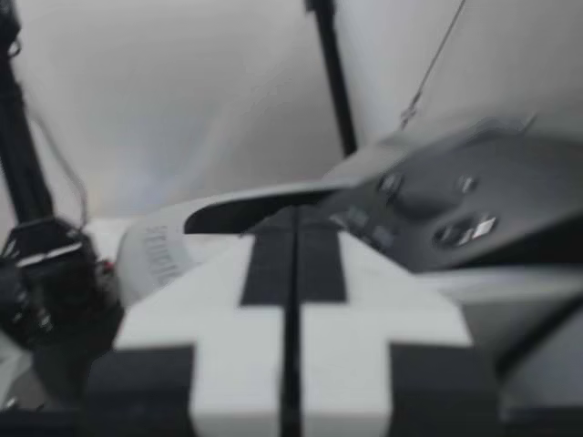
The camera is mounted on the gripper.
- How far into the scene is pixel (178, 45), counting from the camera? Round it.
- 76 centimeters from the camera.
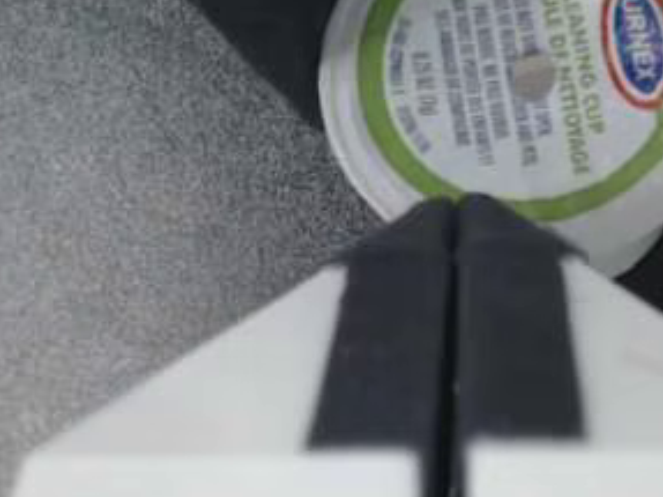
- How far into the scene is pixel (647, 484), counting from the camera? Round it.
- 7 centimeters from the camera.
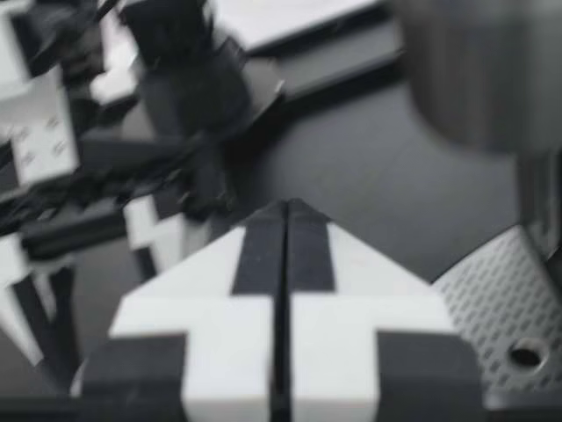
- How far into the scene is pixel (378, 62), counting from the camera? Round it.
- 65 centimeters from the camera.
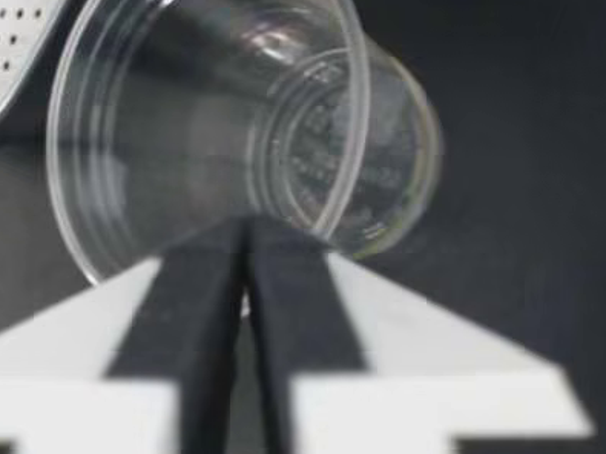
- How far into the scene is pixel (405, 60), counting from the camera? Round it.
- 26 centimeters from the camera.
